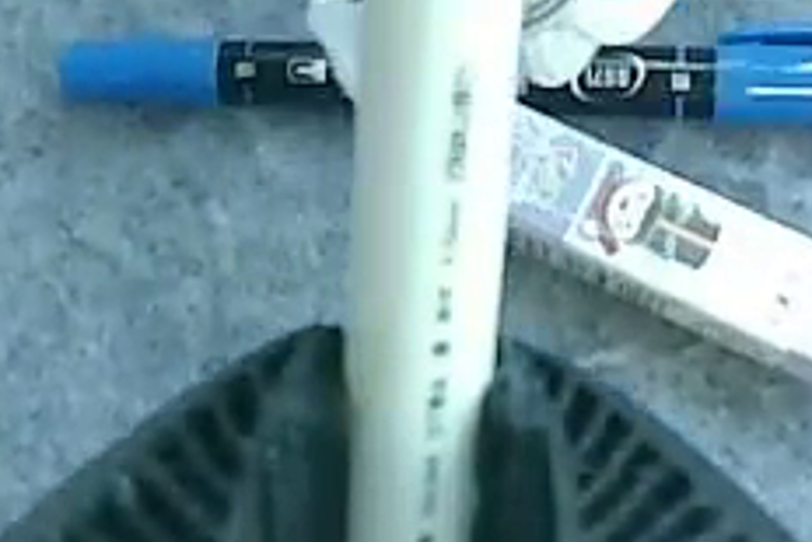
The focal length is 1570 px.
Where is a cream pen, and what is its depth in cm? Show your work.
Location: (439, 113)
Edge pixels: (352, 306), (498, 315)
Apparent size = √((498 - 352)² + (315 - 306)²) = 146 px
Physical size ≈ 1.1 cm
Distance from the camera = focal length · physical size / apparent size = 1570 · 1.1 / 146 = 11.8 cm
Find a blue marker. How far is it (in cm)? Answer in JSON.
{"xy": [785, 78], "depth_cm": 23.8}
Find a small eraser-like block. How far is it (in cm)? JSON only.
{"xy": [712, 250], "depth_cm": 22.4}
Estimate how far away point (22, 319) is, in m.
0.24
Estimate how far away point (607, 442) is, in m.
0.11
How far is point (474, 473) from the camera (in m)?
0.12
